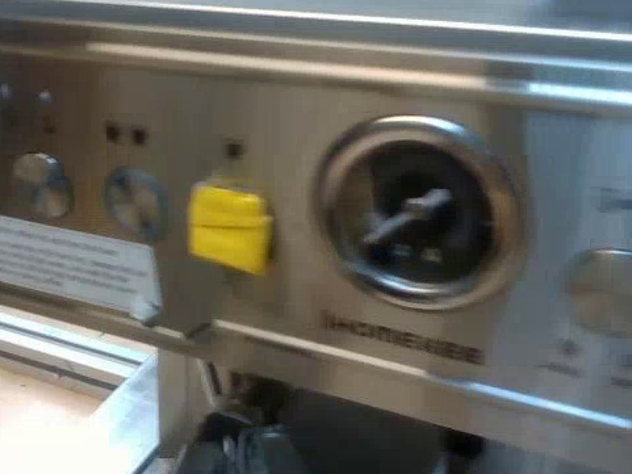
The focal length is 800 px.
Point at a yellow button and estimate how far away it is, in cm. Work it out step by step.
Location: (230, 223)
Edge pixels: (189, 222), (270, 235)
Size in pixels = sqrt((270 - 189)^2 + (235 - 222)^2) = 82 px
Real size ≈ 2.2 cm
Depth = focal length * real size / size in pixels = 800 * 2.2 / 82 = 21.5 cm
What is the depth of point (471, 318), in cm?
18.8
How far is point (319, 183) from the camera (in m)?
0.188
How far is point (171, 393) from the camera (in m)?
0.418
